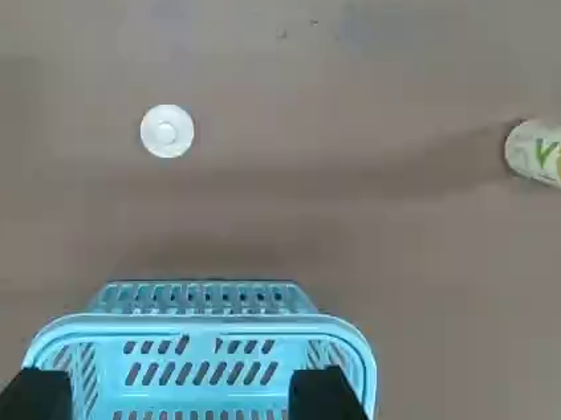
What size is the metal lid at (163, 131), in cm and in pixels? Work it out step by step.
True span ≈ 6.0 cm
Opposite edges: (139, 131), (194, 131)
Span in the image = 194 − 139 = 55 px
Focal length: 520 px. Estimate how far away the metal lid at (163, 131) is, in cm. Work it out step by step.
Distance = focal length × true span / span in the image = 520 × 6.0 / 55 = 56.7 cm
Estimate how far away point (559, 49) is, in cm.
55.8
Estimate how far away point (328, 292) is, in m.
0.63
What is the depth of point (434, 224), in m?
0.61
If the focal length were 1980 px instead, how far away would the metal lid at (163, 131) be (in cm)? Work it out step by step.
Distance = focal length × true span / span in the image = 1980 × 6.0 / 55 = 216.0 cm
